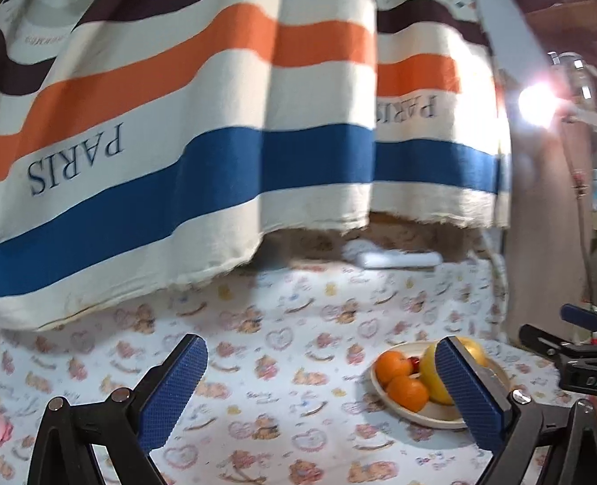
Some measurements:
Give me the range from the camera to point (272, 51). (Unit: mm)

about 244 millimeters

I'd like to know the distance between point (337, 301) and point (311, 420). (Unit: mm)

about 160 millimeters

what depth is point (143, 229) at
(Unit: mm)

about 226 millimeters

